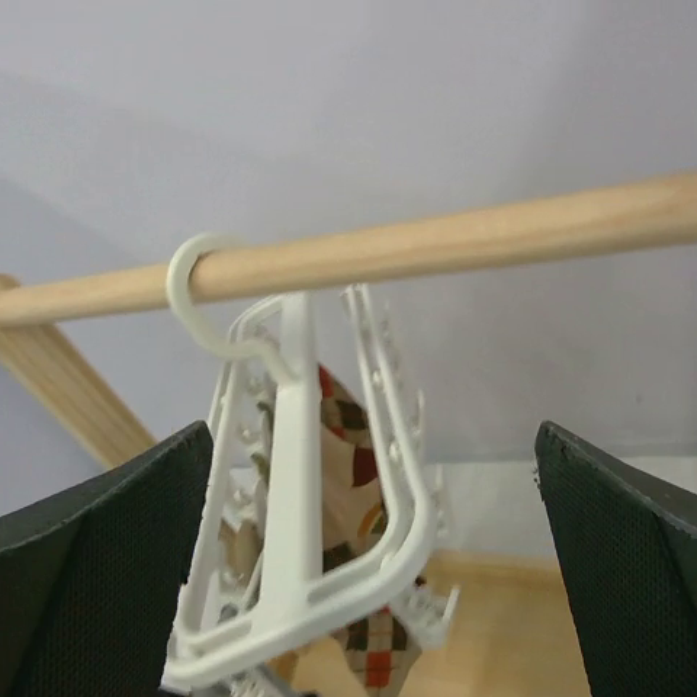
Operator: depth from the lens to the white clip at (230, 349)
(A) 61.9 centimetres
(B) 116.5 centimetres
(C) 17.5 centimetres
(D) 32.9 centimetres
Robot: (D) 32.9 centimetres
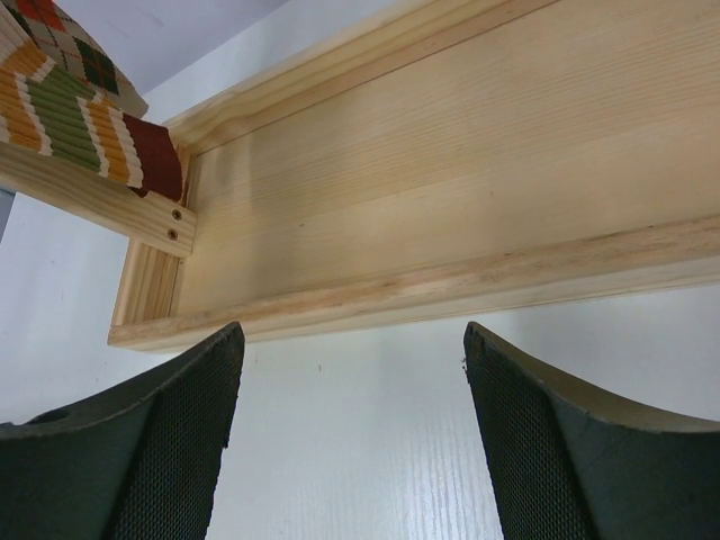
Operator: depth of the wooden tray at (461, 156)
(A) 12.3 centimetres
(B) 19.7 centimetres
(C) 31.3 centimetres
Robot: (C) 31.3 centimetres
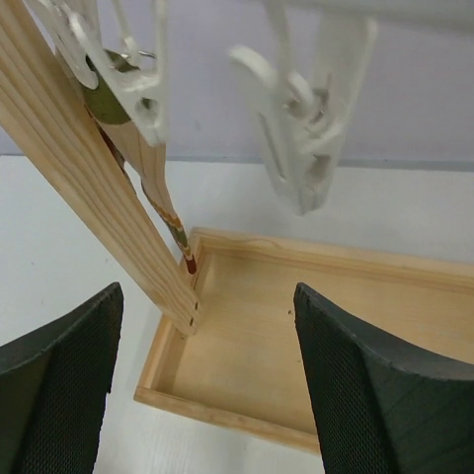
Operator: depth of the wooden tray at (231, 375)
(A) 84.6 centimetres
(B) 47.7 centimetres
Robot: (B) 47.7 centimetres
